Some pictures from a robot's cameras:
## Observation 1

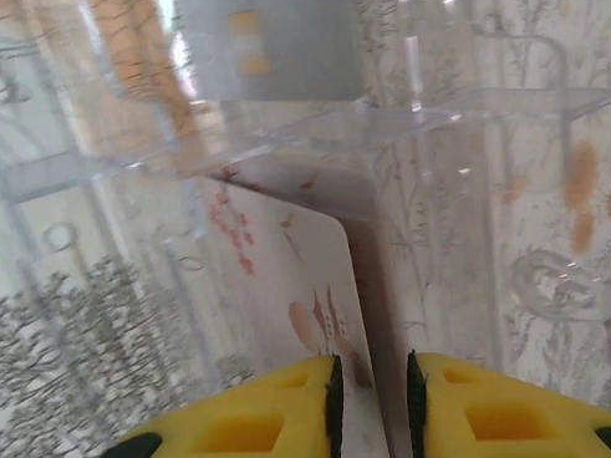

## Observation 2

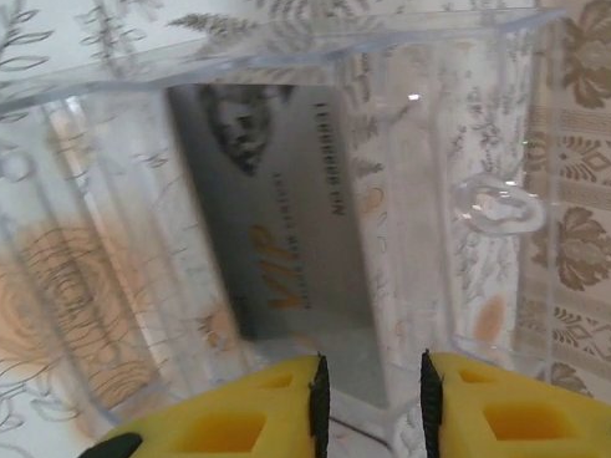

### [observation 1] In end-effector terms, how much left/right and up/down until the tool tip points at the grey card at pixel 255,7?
left: 3.4 centimetres; up: 6.1 centimetres

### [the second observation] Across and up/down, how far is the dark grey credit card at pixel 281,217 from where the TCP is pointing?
left: 2.2 centimetres; up: 1.7 centimetres

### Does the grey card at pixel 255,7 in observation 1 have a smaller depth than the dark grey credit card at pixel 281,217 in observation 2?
no

